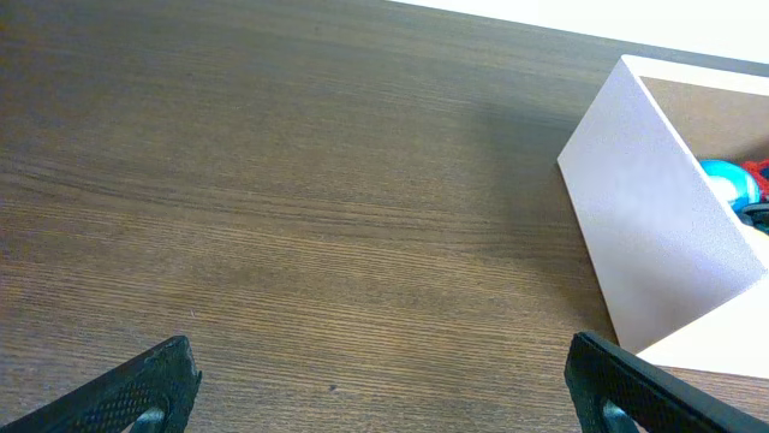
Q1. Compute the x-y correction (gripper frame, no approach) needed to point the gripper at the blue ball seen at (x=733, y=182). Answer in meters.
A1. Move 0.247 meters to the right and 0.026 meters down.

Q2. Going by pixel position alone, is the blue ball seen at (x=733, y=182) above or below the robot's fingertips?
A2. In the picture, the blue ball seen at (x=733, y=182) is above the robot's fingertips.

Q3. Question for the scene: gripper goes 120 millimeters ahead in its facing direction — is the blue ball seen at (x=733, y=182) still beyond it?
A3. yes

